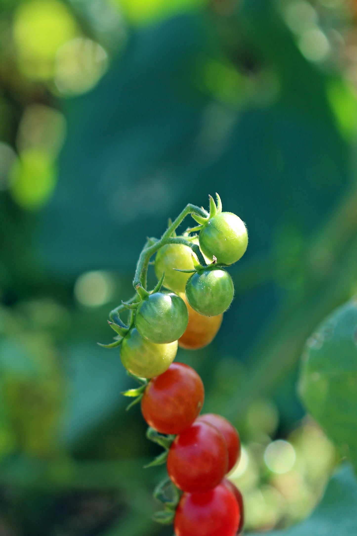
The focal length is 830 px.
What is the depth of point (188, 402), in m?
0.285
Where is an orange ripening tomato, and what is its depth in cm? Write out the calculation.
Location: (199, 328)
Edge pixels: (193, 349), (202, 314)
Size in the image = sqrt((202 - 193)^2 + (349 - 314)^2) = 36 px
Actual size ≈ 1.2 cm
Depth = focal length * actual size / size in the image = 830 * 1.2 / 36 = 27.7 cm
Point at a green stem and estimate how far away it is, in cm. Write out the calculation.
Location: (166, 240)
Edge pixels: (133, 283), (201, 208)
Size in the image = sqrt((201 - 133)^2 + (283 - 208)^2) = 101 px
Actual size ≈ 3.2 cm
Depth = focal length * actual size / size in the image = 830 * 3.2 / 101 = 26.3 cm
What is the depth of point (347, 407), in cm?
37.8
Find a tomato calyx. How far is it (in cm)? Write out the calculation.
Location: (167, 500)
Edge pixels: (164, 524), (168, 478)
Size in the image = sqrt((168 - 164)^2 + (524 - 478)^2) = 46 px
Actual size ≈ 1.7 cm
Depth = focal length * actual size / size in the image = 830 * 1.7 / 46 = 30.7 cm
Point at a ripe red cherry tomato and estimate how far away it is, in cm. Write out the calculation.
Location: (173, 399)
Edge pixels: (155, 429), (191, 368)
Size in the image = sqrt((191 - 155)^2 + (429 - 368)^2) = 71 px
Actual size ≈ 2.4 cm
Depth = focal length * actual size / size in the image = 830 * 2.4 / 71 = 28.1 cm
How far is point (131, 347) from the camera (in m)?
0.258
